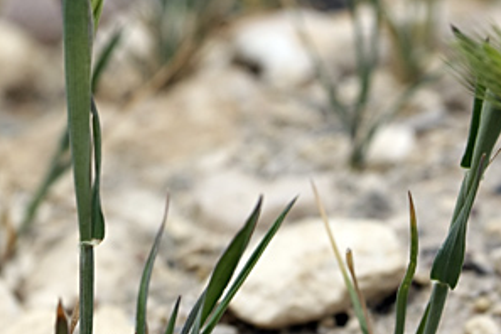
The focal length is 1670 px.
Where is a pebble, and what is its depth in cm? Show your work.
Location: (317, 274)
Endpoints: (231, 306), (404, 242)
Span in the image = sqrt((404 - 231)^2 + (306 - 242)^2) = 184 px
Physical span ≈ 3.4 cm
Distance from the camera = focal length * physical span / span in the image = 1670 * 3.4 / 184 = 30.9 cm
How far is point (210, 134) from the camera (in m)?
0.384
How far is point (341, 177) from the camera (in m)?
0.349
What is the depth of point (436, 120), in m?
0.365
